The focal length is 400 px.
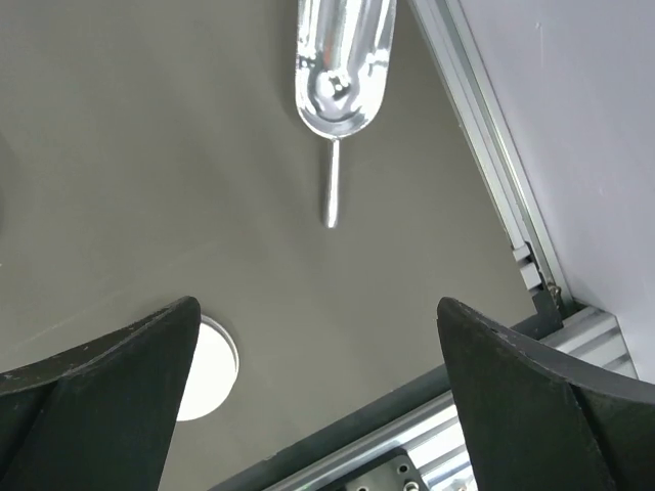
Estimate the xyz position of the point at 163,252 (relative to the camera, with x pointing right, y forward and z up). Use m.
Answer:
(-0.120, 0.292, -0.002)

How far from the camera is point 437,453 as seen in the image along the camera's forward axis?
350 millimetres

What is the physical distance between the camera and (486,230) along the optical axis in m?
0.32

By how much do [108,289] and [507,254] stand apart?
31.0cm

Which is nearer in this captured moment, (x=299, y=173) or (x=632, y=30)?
(x=632, y=30)

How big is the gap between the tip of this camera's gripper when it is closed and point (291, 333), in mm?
175

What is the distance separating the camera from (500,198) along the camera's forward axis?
1.056ft

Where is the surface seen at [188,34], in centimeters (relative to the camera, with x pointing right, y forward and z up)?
(-9.3, 26.7, 14.4)

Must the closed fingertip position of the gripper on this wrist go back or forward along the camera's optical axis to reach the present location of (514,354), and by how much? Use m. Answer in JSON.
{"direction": "back", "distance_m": 0.059}

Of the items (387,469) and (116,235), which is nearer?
(116,235)

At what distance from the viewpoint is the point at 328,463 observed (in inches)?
13.54

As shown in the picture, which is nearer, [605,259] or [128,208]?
[128,208]

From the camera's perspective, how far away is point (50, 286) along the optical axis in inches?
11.29

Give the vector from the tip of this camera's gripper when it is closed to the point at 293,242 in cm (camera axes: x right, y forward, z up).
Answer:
(-2.2, 15.3, 2.5)

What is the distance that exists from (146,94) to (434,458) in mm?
371

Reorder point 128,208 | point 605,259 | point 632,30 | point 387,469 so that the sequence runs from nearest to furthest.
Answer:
point 632,30 → point 128,208 → point 605,259 → point 387,469

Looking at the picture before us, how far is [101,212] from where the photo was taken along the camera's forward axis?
0.922ft

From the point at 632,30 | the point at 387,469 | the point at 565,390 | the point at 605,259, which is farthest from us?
the point at 387,469

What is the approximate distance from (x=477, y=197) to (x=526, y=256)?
0.08 m

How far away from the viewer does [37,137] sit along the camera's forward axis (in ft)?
0.88

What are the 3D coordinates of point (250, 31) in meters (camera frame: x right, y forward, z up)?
(-0.053, 0.271, 0.148)

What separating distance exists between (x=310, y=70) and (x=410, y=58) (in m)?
0.08

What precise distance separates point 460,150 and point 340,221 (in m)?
0.11

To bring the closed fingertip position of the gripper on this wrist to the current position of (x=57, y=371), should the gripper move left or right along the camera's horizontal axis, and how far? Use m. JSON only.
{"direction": "left", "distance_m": 0.050}

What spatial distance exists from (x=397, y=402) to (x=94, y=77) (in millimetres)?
337

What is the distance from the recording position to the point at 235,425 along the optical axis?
32.6cm

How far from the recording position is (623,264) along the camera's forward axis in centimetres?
29.4
